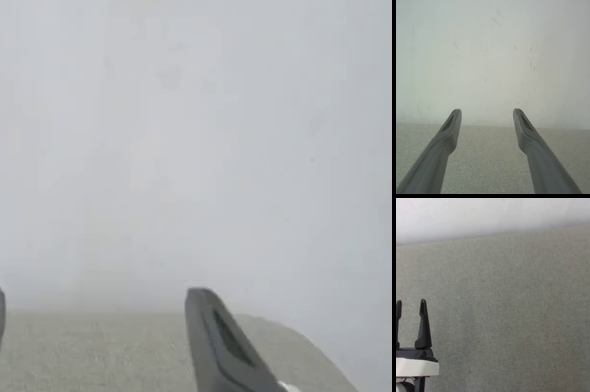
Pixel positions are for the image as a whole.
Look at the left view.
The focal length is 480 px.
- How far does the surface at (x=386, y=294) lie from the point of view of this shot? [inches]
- about 27.0 inches
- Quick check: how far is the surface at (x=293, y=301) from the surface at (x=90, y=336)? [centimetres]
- about 32.8 centimetres
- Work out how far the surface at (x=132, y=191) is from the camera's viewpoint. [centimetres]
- about 51.8 centimetres
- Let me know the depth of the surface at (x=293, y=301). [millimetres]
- about 648 millimetres
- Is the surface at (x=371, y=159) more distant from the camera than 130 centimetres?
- nope
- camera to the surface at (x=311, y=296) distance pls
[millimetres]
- about 652 millimetres
